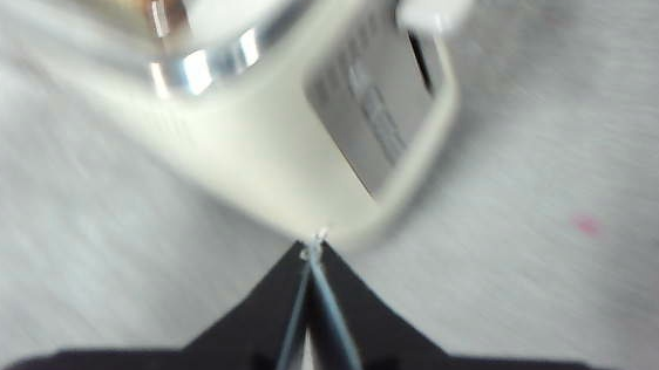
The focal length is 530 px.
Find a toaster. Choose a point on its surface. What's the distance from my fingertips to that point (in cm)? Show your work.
Where the fingertips would meet: at (319, 249), depth ≈ 13.4 cm
Toaster: at (301, 97), depth ≈ 21.3 cm
Ahead = object depth − fingertip depth = 21.3 − 13.4 = 7.9 cm
Right of the fingertips ≈ -0.7 cm
Down from the fingertips ≈ -4.6 cm
Straight-line distance = √(ahead² + right² + down²) = √(7.9² + (-0.7)² + (-4.6)²) = 9.2 cm
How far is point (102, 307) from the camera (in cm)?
38.6
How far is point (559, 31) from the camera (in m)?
0.359
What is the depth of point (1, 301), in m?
0.426
